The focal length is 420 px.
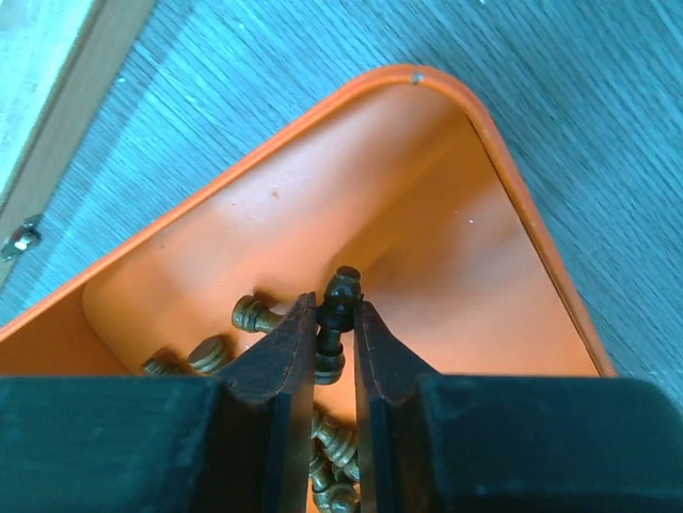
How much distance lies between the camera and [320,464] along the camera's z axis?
0.616 ft

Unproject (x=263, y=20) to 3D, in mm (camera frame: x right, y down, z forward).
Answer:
(-26, -76, 133)

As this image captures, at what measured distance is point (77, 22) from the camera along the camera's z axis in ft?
0.389

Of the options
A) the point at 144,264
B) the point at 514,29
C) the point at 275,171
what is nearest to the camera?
the point at 514,29

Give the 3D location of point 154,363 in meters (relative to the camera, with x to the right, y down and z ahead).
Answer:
(-0.082, 0.046, 0.179)

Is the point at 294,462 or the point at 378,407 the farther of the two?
the point at 294,462

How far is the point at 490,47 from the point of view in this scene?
12.7 centimetres

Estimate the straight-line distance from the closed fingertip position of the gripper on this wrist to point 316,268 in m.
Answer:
0.020

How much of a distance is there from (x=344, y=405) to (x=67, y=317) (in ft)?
0.412

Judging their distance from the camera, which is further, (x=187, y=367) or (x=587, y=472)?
(x=187, y=367)

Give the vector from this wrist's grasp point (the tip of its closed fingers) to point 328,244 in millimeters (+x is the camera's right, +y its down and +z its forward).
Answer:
(-3, -22, 8)

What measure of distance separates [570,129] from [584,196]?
0.023 meters

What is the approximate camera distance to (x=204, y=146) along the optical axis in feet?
0.499

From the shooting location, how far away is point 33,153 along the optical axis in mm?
141

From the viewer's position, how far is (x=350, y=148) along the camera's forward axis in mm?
142

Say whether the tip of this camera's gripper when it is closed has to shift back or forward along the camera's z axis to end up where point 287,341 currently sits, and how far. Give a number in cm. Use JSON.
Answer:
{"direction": "back", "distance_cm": 4.9}

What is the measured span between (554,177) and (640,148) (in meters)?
0.026

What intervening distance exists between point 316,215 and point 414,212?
0.035 meters

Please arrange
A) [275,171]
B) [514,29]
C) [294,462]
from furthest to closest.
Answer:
[275,171]
[514,29]
[294,462]

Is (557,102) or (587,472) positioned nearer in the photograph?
(587,472)

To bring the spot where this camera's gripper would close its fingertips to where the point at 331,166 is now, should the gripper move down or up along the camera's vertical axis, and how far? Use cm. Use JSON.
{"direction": "up", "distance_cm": 4.9}

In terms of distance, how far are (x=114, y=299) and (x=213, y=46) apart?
0.374 feet

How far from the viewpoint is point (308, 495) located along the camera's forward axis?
0.669 ft

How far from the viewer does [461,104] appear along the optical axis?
8.2 centimetres

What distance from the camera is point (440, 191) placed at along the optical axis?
0.144 metres

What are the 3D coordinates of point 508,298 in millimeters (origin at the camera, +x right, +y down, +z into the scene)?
(61, 16, 155)

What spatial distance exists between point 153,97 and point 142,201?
1.58 inches
